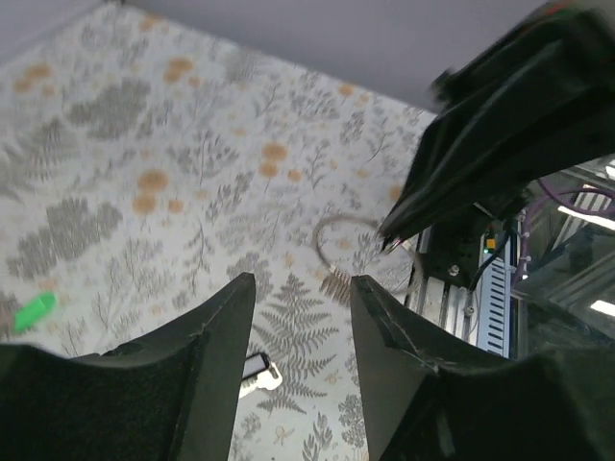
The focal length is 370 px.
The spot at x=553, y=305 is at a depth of 64 centimeters.
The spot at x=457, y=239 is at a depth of 52 centimeters.
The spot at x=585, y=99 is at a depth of 15 centimeters.
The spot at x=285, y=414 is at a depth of 37 centimeters.
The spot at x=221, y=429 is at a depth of 10 centimeters.
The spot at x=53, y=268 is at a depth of 41 centimeters.
